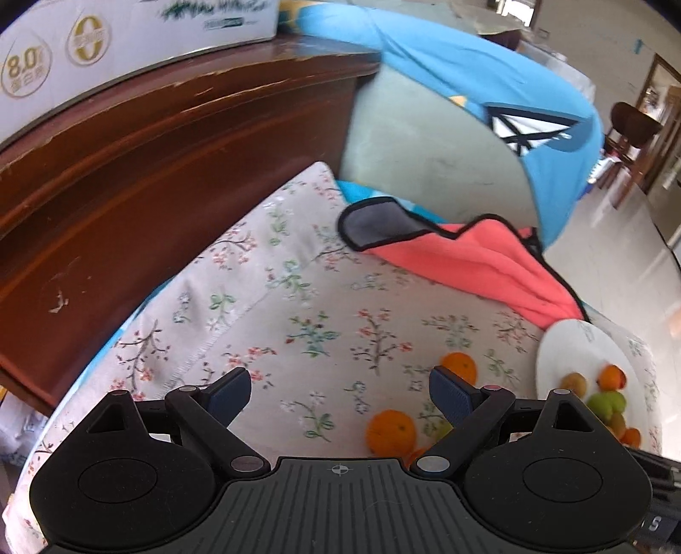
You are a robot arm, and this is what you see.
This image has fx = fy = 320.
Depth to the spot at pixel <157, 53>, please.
0.137 meters.
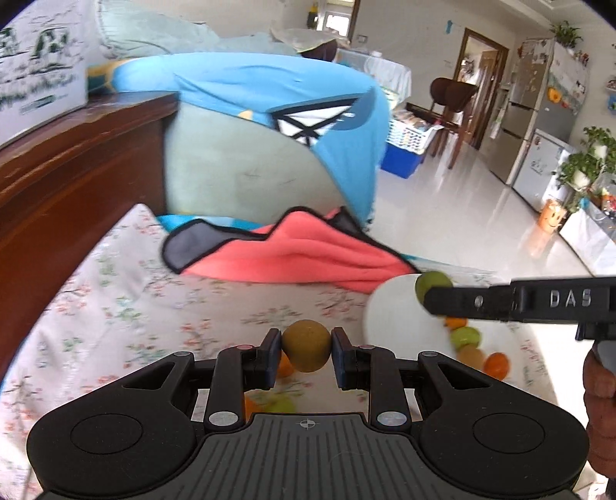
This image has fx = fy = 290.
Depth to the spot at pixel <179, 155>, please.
0.374 meters.
